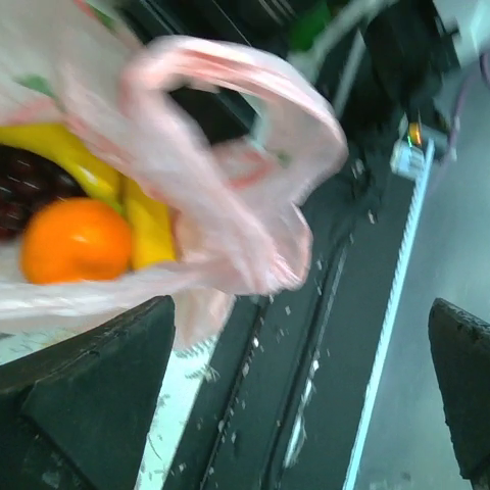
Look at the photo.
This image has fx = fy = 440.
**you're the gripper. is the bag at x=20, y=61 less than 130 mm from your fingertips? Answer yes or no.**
no

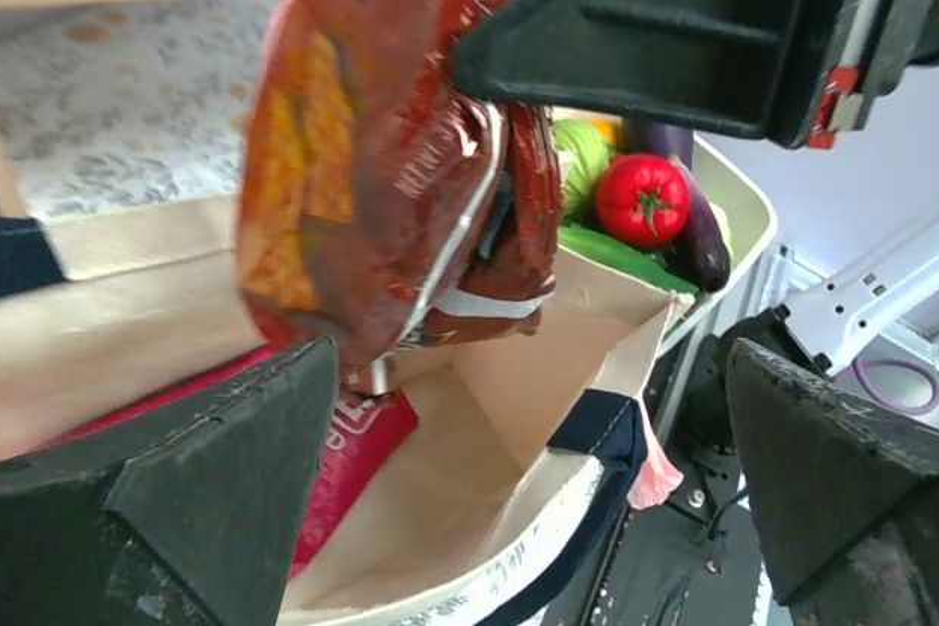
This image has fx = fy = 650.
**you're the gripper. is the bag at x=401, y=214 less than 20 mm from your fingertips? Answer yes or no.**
no

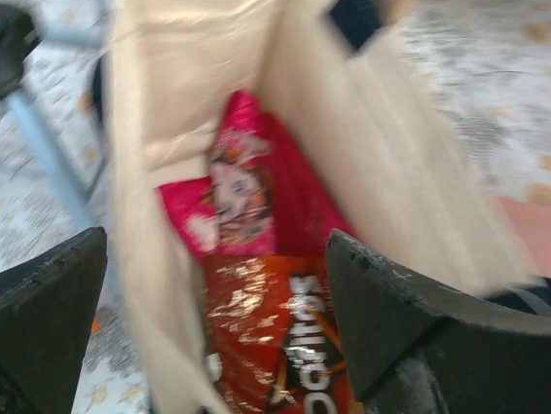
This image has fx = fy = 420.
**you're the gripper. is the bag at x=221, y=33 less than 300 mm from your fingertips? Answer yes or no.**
yes

